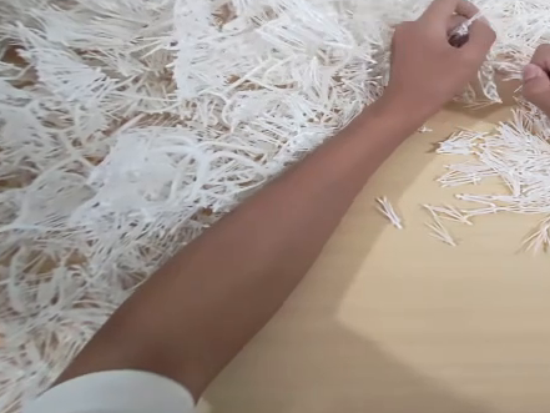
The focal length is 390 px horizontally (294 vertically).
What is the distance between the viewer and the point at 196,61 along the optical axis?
284mm

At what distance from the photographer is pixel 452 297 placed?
0.293 m

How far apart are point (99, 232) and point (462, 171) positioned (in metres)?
0.258

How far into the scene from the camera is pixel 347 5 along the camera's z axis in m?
0.263

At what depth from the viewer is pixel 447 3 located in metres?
0.225

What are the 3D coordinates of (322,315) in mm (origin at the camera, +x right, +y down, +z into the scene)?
(36, 98, 327)

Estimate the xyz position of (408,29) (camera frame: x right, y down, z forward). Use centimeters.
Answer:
(7.7, -15.5, 24.1)

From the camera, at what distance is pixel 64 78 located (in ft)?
1.097

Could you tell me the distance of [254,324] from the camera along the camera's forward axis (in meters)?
0.295

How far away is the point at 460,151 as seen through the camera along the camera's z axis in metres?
0.295

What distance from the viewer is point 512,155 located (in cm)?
28.0

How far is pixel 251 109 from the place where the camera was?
1.066ft

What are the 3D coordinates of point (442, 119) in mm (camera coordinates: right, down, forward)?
(124, -85, 303)
